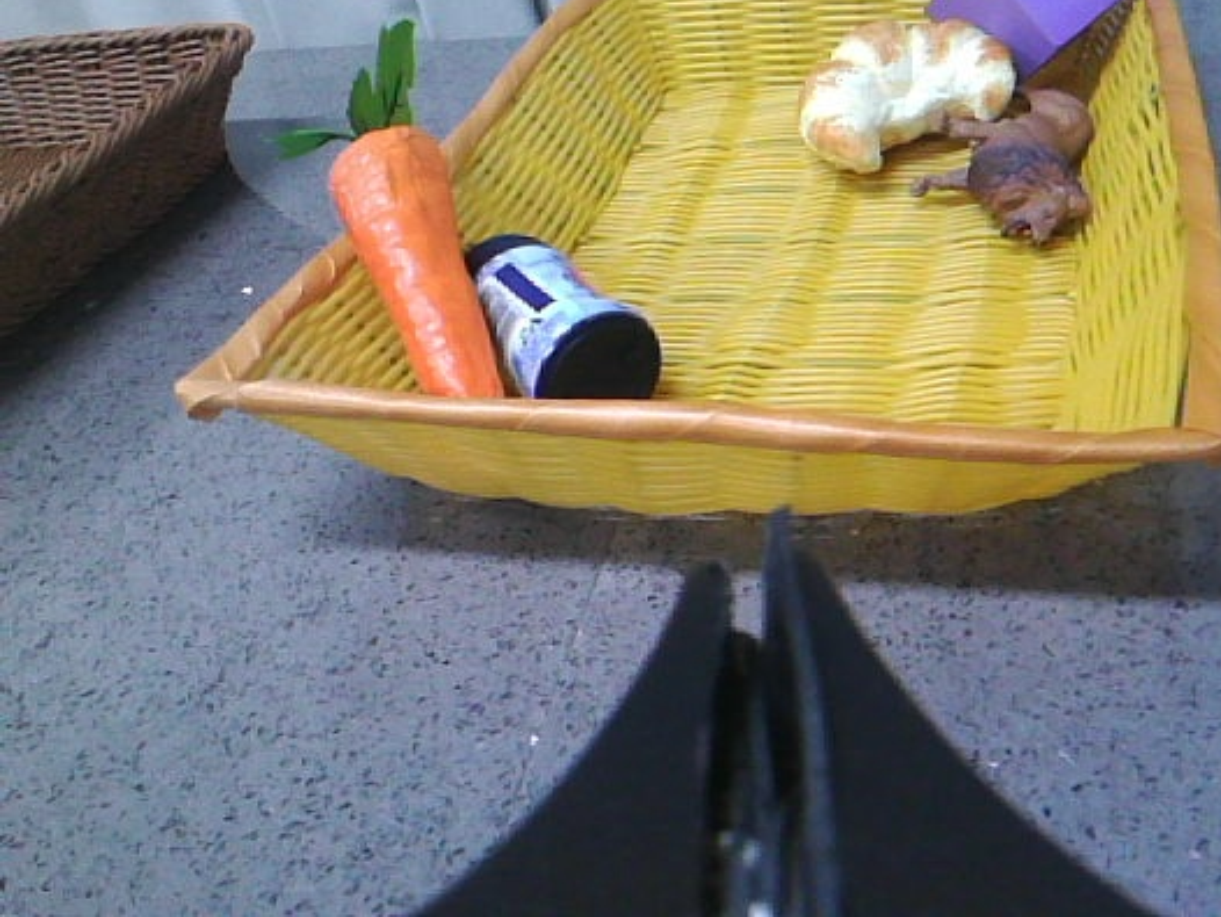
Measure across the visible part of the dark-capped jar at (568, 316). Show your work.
True span: about 5.5 cm
Edges: (486, 316), (646, 316)
Apparent span = 646 - 486 = 160 px
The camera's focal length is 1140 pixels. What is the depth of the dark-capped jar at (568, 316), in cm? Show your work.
Depth = focal length * true span / apparent span = 1140 * 5.5 / 160 = 39.2 cm
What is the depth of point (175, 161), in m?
0.583
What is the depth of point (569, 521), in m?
0.365
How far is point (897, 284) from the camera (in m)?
0.451
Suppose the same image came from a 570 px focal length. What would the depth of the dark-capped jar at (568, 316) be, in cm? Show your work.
Depth = focal length * true span / apparent span = 570 * 5.5 / 160 = 19.6 cm
